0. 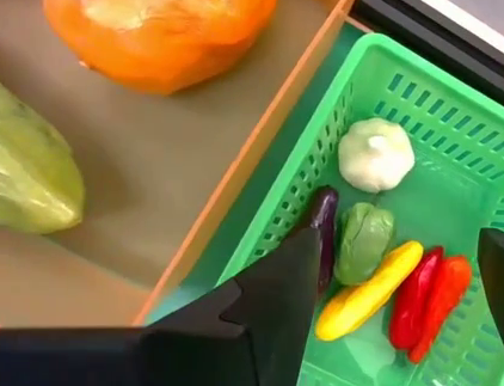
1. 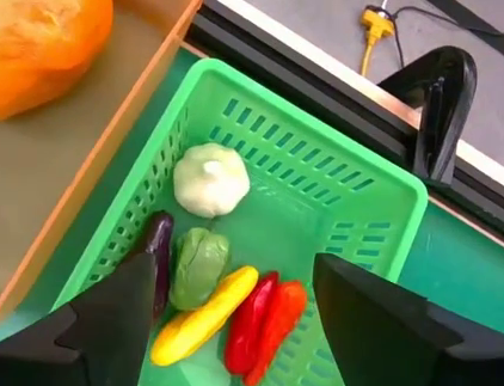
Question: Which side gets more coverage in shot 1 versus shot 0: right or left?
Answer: Right.

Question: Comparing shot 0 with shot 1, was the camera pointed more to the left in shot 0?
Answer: Yes.

